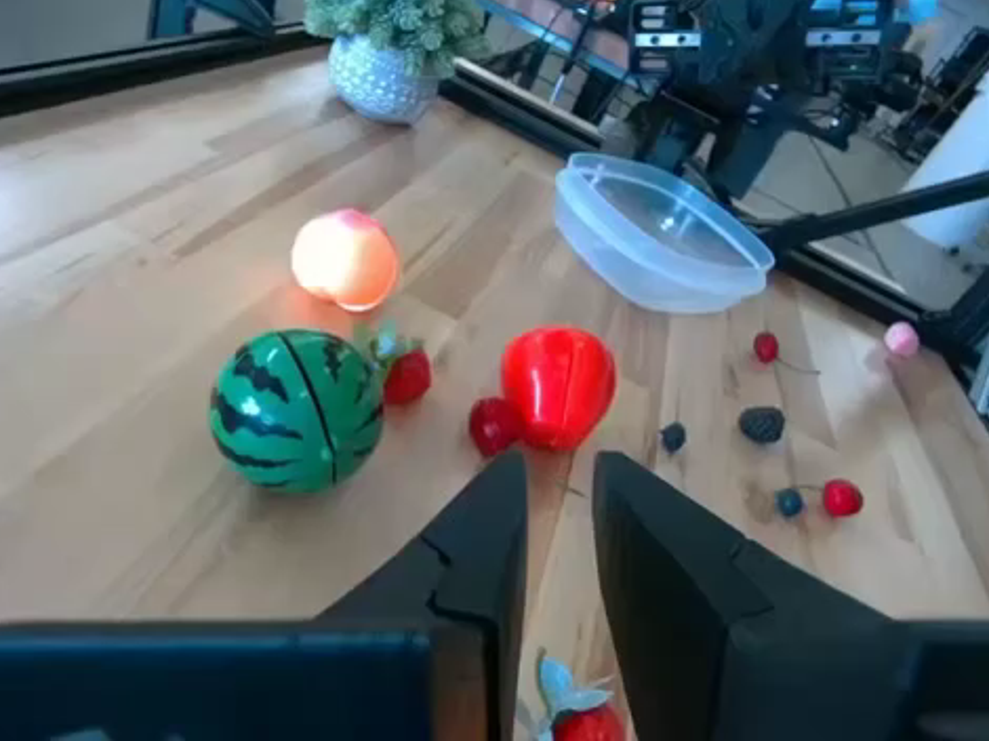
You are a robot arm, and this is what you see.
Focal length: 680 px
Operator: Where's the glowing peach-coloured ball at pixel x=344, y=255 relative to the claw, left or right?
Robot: left
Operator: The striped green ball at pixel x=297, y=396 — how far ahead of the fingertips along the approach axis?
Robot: 11.4 cm
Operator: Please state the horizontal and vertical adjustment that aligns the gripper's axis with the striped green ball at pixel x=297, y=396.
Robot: left 8.1 cm, down 3.1 cm
